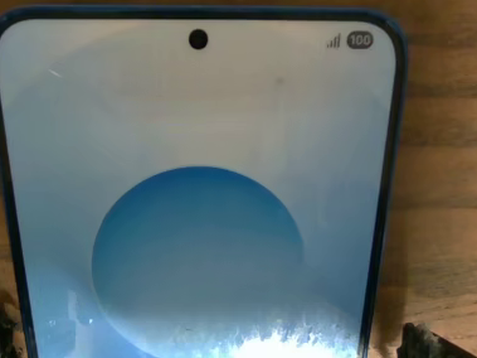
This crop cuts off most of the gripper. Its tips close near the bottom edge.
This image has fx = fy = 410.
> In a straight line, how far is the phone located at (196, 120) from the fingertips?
Estimated at 5.4 cm.
